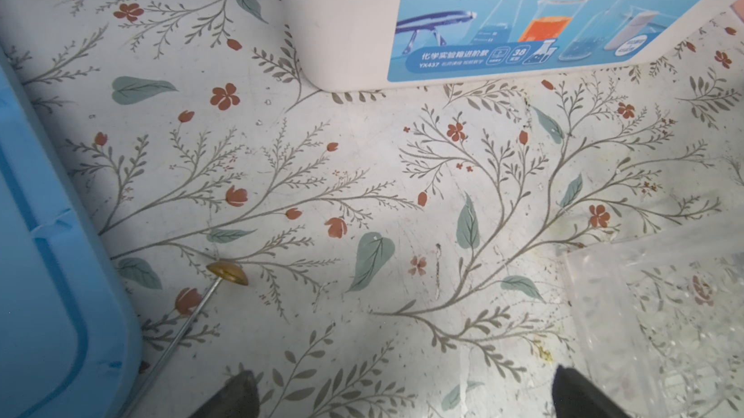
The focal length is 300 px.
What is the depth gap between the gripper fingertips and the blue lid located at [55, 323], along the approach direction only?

Counting only the direction the gripper points, the blue lid located at [55, 323] is ahead of the jaw tips by 4 centimeters.

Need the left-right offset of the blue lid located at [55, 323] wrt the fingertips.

I need to move sideways to line up with the blue lid located at [55, 323], and the move is 15 centimeters to the left.

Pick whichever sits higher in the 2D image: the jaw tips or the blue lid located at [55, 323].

The blue lid located at [55, 323] is higher in the 2D image.

